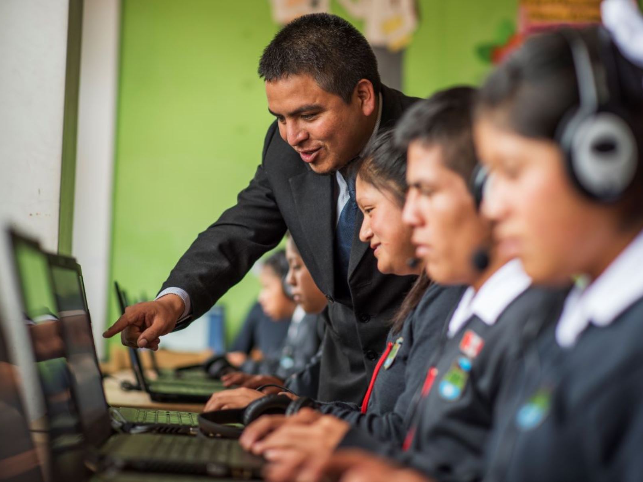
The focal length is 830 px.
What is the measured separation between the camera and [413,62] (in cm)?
484

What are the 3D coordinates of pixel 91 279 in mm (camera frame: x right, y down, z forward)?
(-1186, 200, 4302)

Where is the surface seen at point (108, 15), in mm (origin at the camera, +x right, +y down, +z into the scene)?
(-1159, -1230, 4536)

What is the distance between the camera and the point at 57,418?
1.23 m

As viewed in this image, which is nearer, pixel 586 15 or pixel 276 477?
pixel 276 477

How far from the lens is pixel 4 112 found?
2190 mm

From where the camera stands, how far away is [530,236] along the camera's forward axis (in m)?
0.85

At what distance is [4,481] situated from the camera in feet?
3.36

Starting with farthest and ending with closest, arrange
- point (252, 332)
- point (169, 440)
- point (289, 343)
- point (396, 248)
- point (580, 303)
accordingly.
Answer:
point (252, 332), point (289, 343), point (396, 248), point (169, 440), point (580, 303)

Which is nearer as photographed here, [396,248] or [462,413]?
[462,413]

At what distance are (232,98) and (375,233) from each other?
324cm

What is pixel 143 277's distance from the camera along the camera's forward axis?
183 inches

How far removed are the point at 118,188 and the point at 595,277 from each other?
4.03 meters

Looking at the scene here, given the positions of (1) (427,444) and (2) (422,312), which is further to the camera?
(2) (422,312)

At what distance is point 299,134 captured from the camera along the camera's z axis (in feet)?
6.49

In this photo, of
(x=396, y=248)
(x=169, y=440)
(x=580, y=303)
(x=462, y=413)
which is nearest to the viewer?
(x=580, y=303)

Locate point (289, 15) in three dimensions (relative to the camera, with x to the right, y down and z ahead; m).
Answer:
(-0.18, -1.28, 4.70)

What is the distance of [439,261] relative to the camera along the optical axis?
1.17 m

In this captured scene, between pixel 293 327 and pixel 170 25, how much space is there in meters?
1.85

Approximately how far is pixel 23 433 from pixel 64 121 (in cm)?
136

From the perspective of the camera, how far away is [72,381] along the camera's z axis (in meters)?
1.29

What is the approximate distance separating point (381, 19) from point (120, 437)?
3.85 meters

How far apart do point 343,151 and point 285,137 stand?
167mm
